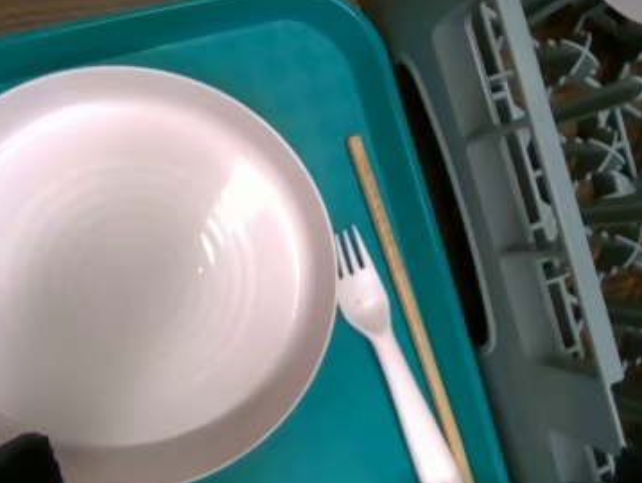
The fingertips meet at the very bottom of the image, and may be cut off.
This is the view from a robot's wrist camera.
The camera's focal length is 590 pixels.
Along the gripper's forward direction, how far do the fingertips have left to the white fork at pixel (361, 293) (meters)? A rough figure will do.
0.18
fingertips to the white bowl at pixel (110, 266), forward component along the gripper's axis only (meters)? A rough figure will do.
0.17
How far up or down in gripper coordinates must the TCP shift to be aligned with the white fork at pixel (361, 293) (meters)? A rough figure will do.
0.07 down
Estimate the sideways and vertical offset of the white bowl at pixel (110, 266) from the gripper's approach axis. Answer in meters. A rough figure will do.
0.10 left, 0.05 down
